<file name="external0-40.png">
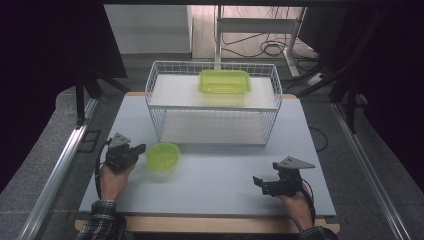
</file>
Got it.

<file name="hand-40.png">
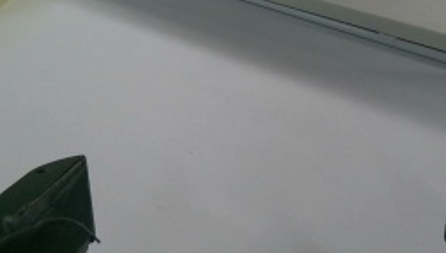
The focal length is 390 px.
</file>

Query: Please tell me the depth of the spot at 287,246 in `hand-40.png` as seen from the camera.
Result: 14 centimeters
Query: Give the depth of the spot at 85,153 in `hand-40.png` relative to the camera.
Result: 19 centimeters
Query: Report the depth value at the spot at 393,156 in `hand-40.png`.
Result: 16 centimeters
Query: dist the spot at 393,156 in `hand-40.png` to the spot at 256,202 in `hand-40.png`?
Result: 6 centimeters
